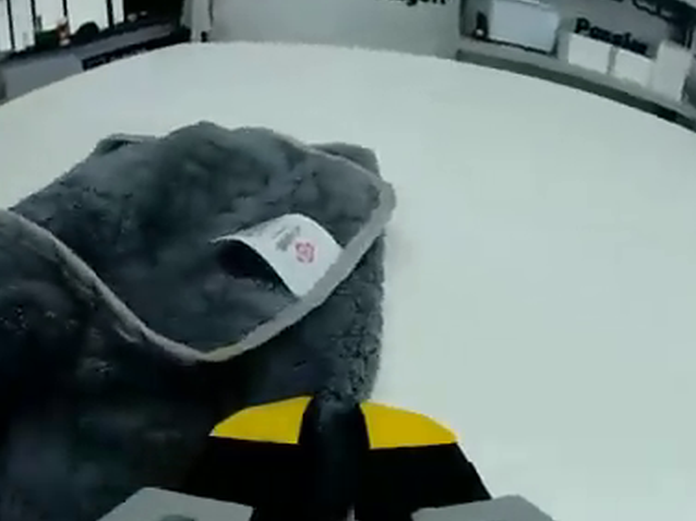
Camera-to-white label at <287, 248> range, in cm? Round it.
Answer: about 16 cm
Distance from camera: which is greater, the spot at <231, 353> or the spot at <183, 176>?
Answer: the spot at <183, 176>
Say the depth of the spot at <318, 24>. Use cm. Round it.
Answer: about 226 cm
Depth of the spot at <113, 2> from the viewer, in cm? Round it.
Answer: about 302 cm
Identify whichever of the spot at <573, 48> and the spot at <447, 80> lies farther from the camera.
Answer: the spot at <573, 48>
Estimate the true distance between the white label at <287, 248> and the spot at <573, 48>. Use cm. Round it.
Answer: about 199 cm
